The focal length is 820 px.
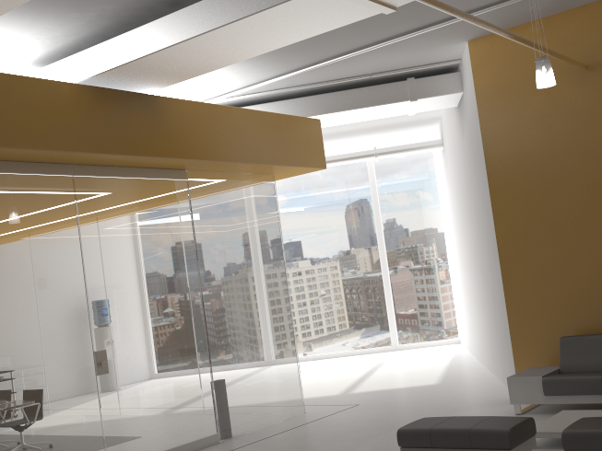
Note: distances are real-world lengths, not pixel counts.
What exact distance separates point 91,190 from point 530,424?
493 centimetres

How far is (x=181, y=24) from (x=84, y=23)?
1.14m

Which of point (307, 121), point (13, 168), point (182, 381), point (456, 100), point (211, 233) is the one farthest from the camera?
point (456, 100)

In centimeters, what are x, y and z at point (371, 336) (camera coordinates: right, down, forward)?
(157, 249, 1836)

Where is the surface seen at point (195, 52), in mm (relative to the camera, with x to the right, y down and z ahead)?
(-994, -1631, 7732)

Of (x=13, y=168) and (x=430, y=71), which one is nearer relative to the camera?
(x=13, y=168)

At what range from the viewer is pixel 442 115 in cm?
1524

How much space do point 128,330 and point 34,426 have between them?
4.97 ft

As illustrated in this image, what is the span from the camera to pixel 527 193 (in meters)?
10.0

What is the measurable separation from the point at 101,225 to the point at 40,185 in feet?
2.77

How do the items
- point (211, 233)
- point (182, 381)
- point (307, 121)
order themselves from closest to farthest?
point (182, 381), point (211, 233), point (307, 121)

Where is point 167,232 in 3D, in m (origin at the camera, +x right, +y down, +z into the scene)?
(-1.55, 0.08, 9.41)

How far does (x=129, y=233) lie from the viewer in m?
8.94

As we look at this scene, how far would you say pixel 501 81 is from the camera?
33.5ft

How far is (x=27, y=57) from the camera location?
28.2 feet

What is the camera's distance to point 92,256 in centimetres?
847

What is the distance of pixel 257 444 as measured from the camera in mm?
9204

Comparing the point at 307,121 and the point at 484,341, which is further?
the point at 484,341

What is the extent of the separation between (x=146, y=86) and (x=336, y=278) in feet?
34.3

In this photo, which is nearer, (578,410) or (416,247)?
(578,410)

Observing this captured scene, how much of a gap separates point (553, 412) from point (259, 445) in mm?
3237

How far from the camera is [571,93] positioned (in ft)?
31.9

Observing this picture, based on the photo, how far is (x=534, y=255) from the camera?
9998 millimetres
